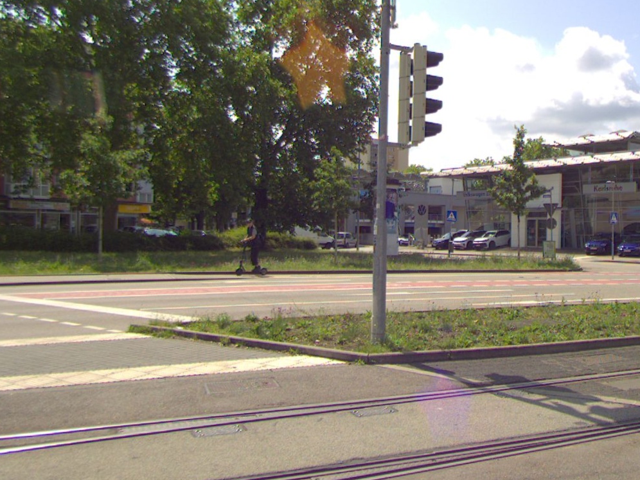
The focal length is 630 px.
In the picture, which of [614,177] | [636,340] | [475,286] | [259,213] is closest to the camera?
[636,340]

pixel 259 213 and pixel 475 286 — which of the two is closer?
pixel 475 286

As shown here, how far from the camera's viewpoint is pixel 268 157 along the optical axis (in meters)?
37.6

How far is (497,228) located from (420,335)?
50795 mm

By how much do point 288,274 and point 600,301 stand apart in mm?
12476

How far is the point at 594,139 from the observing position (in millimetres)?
56691

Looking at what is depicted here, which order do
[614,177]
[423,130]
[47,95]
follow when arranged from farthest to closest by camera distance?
1. [614,177]
2. [47,95]
3. [423,130]

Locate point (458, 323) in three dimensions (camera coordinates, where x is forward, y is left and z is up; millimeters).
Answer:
(8904, -1989, -1151)

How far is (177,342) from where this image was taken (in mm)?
8302

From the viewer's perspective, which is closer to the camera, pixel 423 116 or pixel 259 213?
pixel 423 116

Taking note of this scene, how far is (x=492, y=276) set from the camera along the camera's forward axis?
22.0 metres

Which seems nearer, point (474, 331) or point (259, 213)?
point (474, 331)

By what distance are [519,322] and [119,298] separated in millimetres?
9238

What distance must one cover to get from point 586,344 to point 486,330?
139cm

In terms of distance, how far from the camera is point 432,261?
102ft

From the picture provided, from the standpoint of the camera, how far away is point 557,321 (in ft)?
30.5

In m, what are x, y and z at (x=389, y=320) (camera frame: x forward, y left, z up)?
(9.21, -1.03, -1.14)

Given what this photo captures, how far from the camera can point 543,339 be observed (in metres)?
7.88

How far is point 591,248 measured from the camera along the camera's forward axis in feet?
149

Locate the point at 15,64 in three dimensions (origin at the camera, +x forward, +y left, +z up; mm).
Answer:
(30673, 13557, 7632)

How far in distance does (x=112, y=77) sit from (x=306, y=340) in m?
27.9

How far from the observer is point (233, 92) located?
34.7 meters

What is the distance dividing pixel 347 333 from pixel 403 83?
3.10 meters
